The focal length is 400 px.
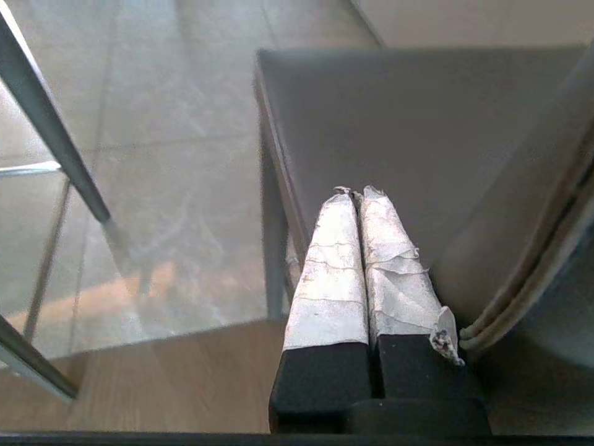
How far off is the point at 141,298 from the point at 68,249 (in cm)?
20.2

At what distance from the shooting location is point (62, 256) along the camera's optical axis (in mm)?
855

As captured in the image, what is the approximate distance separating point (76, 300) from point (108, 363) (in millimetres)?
152

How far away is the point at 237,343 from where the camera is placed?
0.771m

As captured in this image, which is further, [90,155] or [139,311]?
[90,155]

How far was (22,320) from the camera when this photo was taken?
771mm

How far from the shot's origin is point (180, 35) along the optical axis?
138.9cm

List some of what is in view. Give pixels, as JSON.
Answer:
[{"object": "seat", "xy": [419, 123]}]

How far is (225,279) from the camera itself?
2.789 feet

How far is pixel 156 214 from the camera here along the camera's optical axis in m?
0.938

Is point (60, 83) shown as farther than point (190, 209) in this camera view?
Yes

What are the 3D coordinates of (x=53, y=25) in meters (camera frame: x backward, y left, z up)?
(-1.367, 0.800, 0.651)

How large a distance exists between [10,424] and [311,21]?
1474 millimetres

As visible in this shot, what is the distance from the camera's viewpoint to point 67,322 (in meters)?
0.775

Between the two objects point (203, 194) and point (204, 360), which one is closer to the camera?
point (204, 360)

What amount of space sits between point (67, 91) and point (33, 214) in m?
0.445

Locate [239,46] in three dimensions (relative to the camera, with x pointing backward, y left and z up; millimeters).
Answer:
(-1376, 190, 600)

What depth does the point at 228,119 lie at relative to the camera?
1149mm
